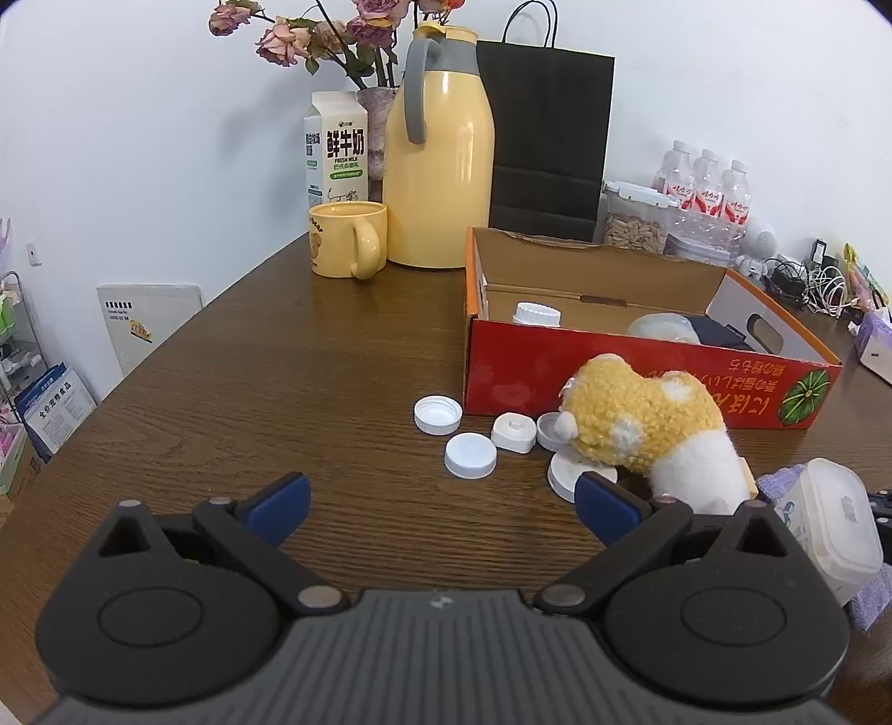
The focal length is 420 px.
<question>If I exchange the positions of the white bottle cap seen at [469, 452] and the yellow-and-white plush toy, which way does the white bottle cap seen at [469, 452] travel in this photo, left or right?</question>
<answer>Right.</answer>
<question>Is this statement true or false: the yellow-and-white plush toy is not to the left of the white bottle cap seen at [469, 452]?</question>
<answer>True.</answer>
